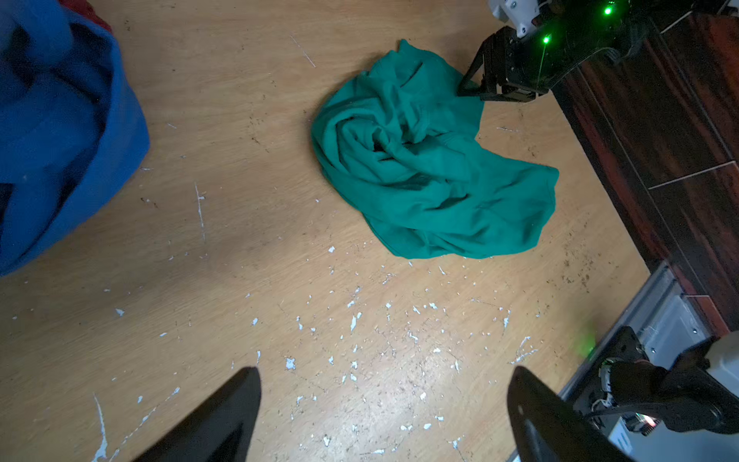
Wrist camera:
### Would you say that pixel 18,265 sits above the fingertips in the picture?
Yes.

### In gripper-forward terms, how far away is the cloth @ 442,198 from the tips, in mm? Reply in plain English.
The approach-axis offset between the TCP and the cloth @ 442,198 is 258mm.

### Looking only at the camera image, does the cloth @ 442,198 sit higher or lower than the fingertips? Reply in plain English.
The cloth @ 442,198 is higher in the camera image.

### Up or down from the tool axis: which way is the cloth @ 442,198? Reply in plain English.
For pointing at the cloth @ 442,198, the required vertical shift in the tool frame is down.

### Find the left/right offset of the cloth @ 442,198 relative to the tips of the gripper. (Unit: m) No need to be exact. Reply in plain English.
The left/right displacement of the cloth @ 442,198 relative to the tool tip is 0.09m to the right.

